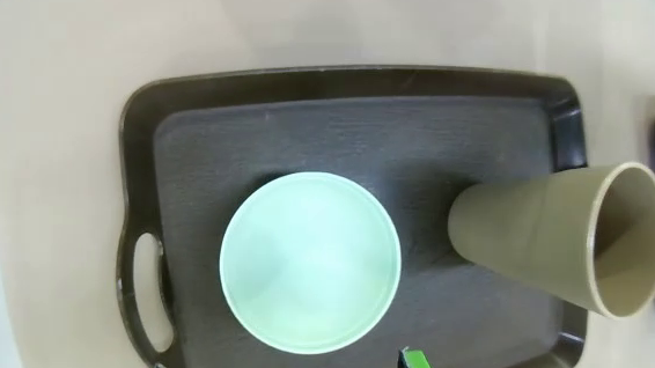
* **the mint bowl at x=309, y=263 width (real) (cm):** 12
